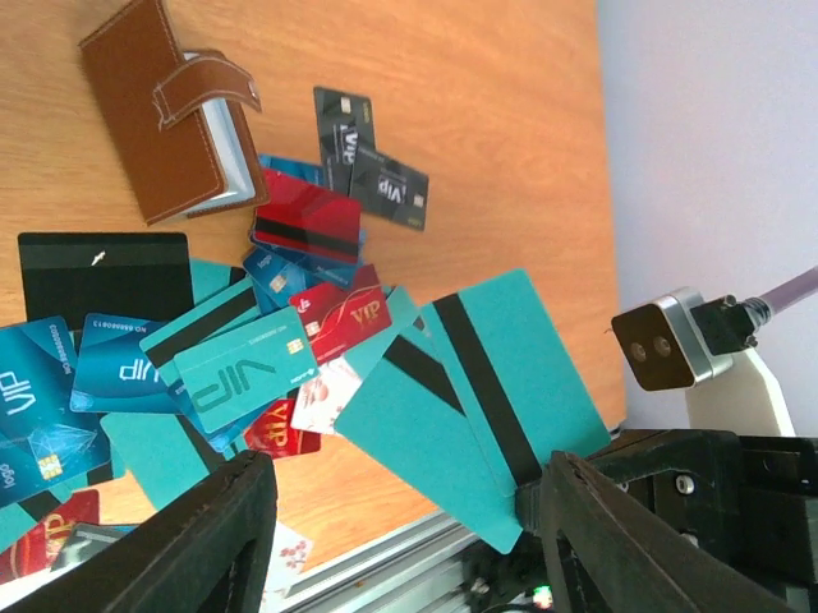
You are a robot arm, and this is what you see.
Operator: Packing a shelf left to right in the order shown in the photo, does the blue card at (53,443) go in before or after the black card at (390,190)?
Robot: before
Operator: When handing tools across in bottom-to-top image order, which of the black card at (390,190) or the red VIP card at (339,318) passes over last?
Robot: the black card
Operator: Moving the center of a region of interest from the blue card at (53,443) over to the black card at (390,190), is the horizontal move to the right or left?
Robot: right
